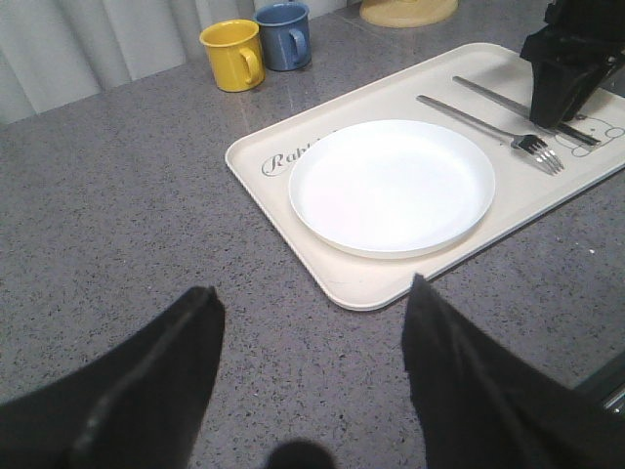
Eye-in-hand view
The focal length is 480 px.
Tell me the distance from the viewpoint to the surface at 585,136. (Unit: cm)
About 46.1 centimetres.
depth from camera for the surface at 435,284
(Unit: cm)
About 36.2 centimetres.
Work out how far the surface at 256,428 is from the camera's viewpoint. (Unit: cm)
About 30.2 centimetres.
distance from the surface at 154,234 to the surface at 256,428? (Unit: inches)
About 8.5 inches.
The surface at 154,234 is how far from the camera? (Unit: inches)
About 17.5 inches.
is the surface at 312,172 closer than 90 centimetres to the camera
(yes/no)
Yes.
